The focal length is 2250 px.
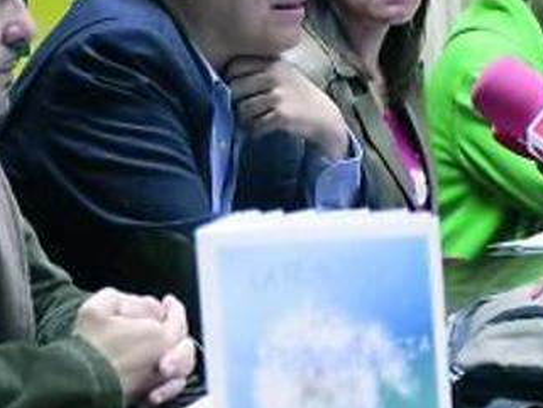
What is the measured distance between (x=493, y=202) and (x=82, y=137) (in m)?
1.23

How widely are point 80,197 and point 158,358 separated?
2.20 feet

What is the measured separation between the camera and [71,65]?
9.14 feet

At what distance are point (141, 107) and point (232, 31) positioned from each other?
0.29m

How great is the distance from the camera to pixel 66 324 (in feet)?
7.99

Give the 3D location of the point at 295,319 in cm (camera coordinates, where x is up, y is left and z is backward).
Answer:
(-6, -1, -127)

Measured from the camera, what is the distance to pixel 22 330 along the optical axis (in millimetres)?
2416

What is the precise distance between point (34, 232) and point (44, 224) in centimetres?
15

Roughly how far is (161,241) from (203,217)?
6cm

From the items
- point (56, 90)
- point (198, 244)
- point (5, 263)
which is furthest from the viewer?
point (56, 90)

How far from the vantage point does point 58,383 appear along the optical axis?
201cm

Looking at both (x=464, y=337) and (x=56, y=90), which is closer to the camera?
(x=464, y=337)

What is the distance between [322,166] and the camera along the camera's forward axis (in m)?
3.09

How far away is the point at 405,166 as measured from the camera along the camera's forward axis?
3.46m

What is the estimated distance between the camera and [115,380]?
2.06 m

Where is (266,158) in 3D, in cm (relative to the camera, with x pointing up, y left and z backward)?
(6, 1, -309)

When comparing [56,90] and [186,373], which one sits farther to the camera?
[56,90]

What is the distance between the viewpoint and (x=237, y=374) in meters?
1.27

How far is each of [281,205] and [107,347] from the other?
41.6 inches

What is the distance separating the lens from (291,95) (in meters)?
3.05

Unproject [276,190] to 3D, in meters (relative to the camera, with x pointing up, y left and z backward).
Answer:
(0.02, -0.01, -3.13)

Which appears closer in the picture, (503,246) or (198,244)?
(198,244)

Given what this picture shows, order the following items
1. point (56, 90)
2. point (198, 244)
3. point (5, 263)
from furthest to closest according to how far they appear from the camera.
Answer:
point (56, 90)
point (5, 263)
point (198, 244)
